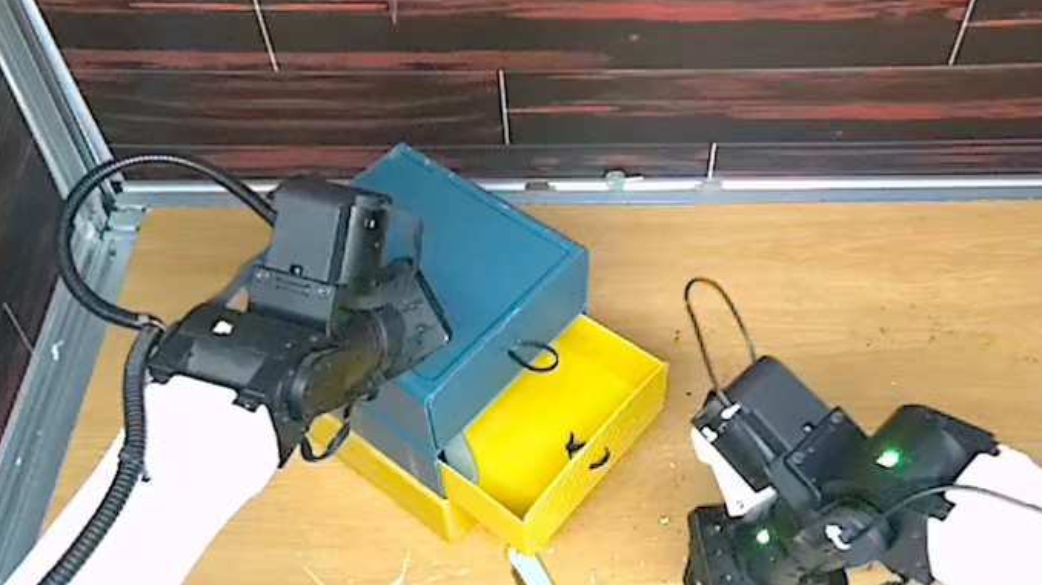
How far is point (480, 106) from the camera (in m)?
1.174
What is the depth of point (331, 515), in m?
0.989
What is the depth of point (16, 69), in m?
1.092
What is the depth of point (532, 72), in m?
1.141
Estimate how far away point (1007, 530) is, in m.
0.531
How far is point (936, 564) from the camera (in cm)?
55.3
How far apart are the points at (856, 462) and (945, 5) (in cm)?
64.4
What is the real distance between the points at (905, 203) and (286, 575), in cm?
74.7
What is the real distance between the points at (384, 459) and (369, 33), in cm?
42.7
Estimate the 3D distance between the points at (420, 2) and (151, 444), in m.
0.649
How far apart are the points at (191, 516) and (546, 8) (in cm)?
68.8
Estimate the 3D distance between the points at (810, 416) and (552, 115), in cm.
62.6
